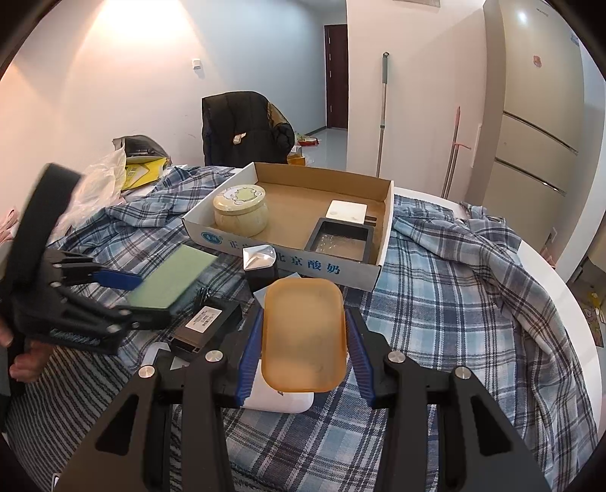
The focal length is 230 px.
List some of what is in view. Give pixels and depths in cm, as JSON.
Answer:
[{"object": "dark jacket", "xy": [242, 129], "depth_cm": 132.2}, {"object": "orange tray", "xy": [303, 333], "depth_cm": 11.0}]

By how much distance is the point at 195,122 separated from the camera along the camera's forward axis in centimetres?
165.7

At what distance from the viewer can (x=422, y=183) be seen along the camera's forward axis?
4.785 ft

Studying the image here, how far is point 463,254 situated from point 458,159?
1.46 m

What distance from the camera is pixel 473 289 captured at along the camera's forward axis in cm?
21.1

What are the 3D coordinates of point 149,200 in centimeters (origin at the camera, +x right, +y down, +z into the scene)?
(-27.1, -9.3, 34.4)

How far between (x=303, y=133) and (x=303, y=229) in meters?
3.58

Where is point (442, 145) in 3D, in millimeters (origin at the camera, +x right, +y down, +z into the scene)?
(935, -712, 1219)

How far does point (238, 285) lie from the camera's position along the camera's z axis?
0.23 meters

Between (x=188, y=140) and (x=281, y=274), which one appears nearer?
(x=281, y=274)

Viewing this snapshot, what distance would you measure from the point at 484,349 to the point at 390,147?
1.58 m

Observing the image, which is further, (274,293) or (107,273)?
(107,273)

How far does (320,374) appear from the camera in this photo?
3.98 inches

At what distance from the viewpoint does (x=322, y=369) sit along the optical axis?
102mm

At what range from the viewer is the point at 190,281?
199 mm

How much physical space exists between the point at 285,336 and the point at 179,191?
39.1 centimetres

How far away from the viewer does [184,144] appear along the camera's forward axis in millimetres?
1645

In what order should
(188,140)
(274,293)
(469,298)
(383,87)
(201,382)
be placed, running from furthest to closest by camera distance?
(188,140)
(383,87)
(469,298)
(274,293)
(201,382)
